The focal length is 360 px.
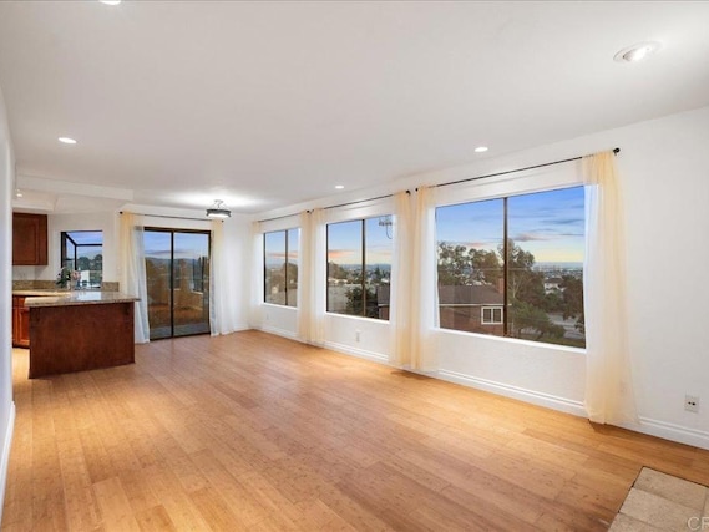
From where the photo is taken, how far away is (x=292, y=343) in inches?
269

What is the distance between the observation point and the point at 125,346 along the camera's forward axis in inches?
212

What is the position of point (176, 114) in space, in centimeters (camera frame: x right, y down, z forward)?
(-139, -119, 284)

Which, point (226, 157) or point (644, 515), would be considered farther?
point (226, 157)

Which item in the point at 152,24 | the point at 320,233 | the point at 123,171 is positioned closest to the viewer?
the point at 152,24

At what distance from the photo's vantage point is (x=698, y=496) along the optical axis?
225 centimetres

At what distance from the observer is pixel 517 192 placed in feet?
12.7

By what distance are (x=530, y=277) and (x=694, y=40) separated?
2.79 meters

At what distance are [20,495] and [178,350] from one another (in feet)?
13.2

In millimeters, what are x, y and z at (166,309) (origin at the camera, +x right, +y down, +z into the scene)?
(-3791, 878, 7320)

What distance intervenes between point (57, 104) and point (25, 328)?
5691 millimetres

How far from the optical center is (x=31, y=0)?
1637mm

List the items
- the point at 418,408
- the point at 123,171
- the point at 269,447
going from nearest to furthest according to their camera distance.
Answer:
the point at 269,447, the point at 418,408, the point at 123,171

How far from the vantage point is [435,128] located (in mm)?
3164

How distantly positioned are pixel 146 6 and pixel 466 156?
315 centimetres

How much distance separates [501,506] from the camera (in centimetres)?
218

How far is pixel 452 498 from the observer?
2.25 metres

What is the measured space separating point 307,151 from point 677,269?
11.2 feet

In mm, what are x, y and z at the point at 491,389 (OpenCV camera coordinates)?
(1538, 1386, 4093)

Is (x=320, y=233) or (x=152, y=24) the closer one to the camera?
(x=152, y=24)

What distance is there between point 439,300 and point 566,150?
2171mm

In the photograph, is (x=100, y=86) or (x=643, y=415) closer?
(x=100, y=86)

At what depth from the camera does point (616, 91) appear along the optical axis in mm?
2527
